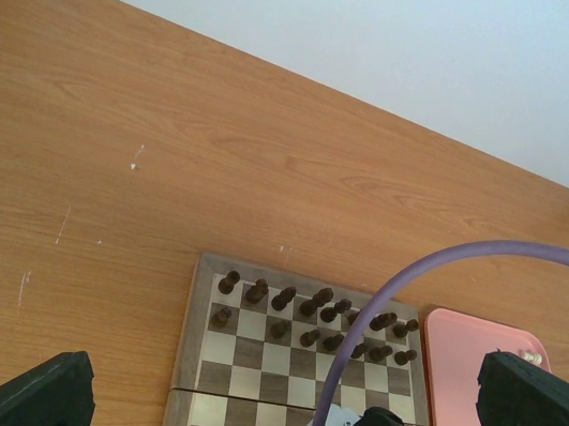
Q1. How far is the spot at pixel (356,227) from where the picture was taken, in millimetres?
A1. That's 599 millimetres.

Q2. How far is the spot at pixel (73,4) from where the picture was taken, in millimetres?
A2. That's 592 millimetres.

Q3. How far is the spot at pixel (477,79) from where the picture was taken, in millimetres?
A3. That's 702 millimetres.

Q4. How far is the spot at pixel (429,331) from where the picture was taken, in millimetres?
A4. That's 544 millimetres.

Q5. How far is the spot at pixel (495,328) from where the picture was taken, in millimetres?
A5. That's 603 millimetres.

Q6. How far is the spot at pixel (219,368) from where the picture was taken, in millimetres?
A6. That's 400 millimetres.

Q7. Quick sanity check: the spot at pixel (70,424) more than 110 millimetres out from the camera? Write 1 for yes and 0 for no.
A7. 0

